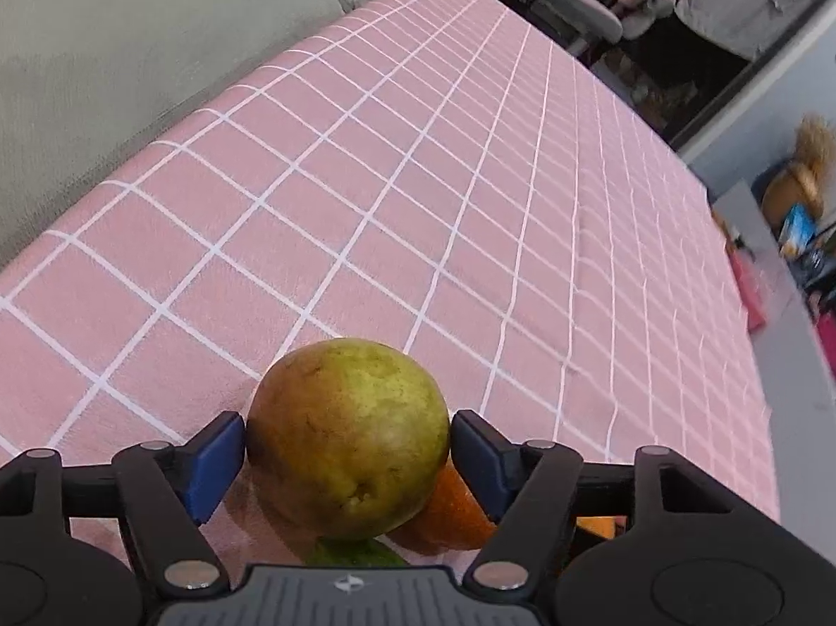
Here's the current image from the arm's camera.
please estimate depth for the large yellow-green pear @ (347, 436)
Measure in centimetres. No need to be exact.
approximately 12 centimeters

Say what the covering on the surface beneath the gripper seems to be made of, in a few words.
Woven fabric

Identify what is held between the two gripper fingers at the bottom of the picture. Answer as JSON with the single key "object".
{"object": "a round yellowish-green fruit with a brownish blush"}

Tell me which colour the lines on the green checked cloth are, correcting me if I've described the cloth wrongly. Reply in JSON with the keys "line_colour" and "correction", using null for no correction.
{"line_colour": "white", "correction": "The checked cloth is pink, not green."}

